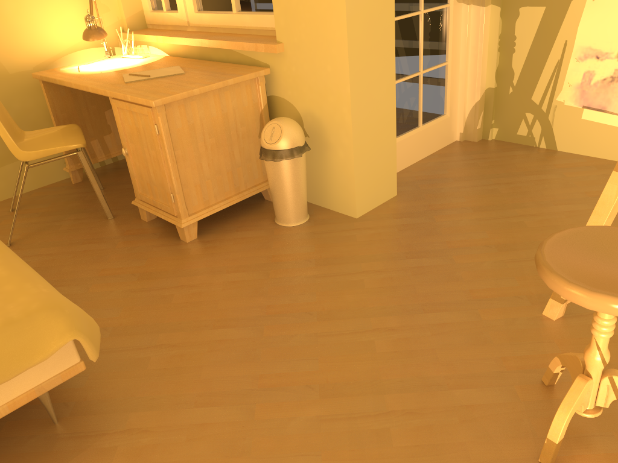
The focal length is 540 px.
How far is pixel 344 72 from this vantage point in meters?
2.40

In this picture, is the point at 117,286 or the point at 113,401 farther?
the point at 117,286

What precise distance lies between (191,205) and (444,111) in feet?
5.80

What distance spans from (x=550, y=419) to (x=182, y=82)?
2.08m

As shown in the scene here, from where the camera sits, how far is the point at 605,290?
1.14 meters

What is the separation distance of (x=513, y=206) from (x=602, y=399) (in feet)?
4.67

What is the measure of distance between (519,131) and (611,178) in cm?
188

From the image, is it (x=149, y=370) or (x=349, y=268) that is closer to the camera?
(x=149, y=370)

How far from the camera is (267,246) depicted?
256 cm

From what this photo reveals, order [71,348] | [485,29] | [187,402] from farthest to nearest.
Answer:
[485,29] → [187,402] → [71,348]

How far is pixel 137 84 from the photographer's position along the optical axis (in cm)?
263

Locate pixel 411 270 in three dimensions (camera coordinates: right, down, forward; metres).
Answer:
(0.43, 0.16, 2.26)

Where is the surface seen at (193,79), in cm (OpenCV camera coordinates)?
(-56, -74, 261)

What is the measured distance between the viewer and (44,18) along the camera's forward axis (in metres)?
3.26

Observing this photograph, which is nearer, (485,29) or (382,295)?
(382,295)

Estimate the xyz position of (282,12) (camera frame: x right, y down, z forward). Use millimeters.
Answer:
(-127, -1032, 2524)

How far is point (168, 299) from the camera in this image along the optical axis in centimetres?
223

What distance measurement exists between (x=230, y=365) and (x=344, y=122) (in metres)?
1.27

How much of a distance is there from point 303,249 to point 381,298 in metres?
0.53

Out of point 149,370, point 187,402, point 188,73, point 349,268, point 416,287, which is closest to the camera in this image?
point 187,402

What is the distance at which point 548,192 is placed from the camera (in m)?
2.80

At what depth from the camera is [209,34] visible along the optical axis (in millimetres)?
3104

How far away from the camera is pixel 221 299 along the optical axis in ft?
7.22
